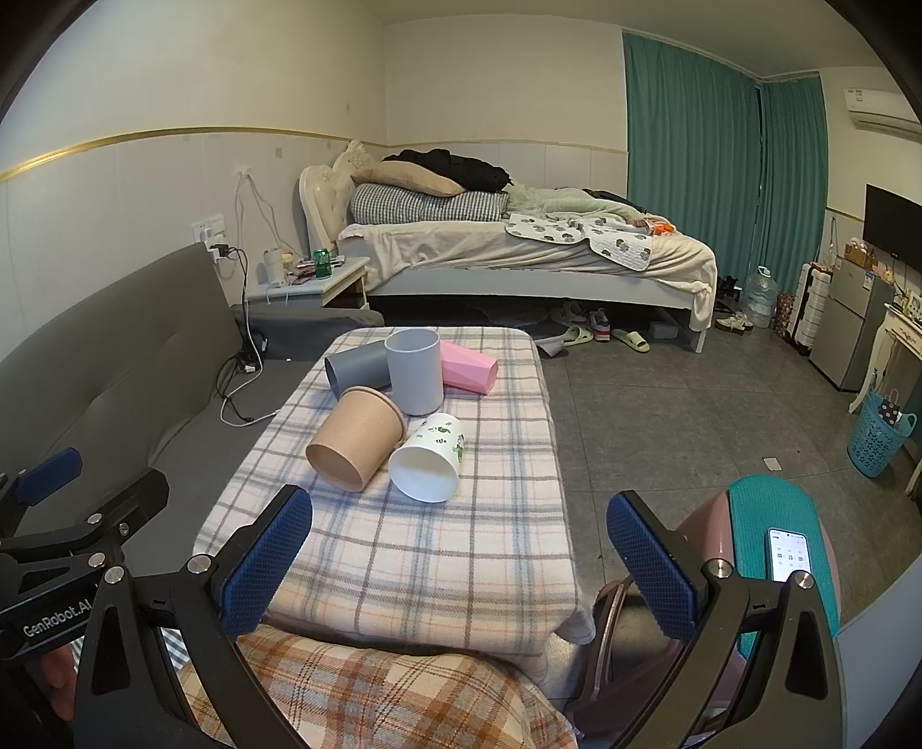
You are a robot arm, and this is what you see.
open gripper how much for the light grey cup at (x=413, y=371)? approx. 6.8 cm
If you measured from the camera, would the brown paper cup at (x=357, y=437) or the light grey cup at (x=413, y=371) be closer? the brown paper cup
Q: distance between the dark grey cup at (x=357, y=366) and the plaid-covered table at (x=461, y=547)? approx. 29.7 cm
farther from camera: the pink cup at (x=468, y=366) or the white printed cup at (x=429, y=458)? the pink cup
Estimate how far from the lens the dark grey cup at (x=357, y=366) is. approx. 49.2 cm
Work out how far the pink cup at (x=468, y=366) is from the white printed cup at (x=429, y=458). approx. 19.7 cm
